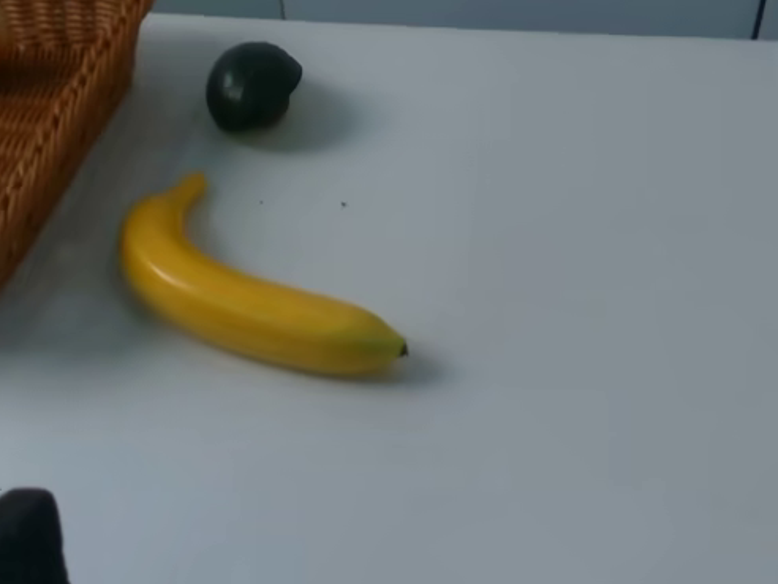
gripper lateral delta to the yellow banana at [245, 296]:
left: 70 mm
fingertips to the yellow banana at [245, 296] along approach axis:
316 mm
